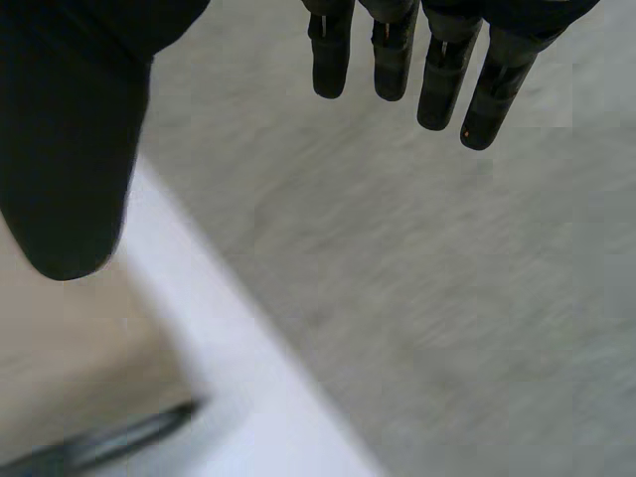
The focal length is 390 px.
Input: Has the spot at pixel column 570, row 197 got more than 50 inches of space between it and the camera? Reply YES or NO.
Output: NO
Input: Say whether the spot at pixel column 357, row 146 is located less than 10 inches from the camera that shot this. Reply YES or NO.
Output: NO
Input: From this vantage point, how far off is the spot at pixel column 177, row 169? Round it.
Output: 27 inches
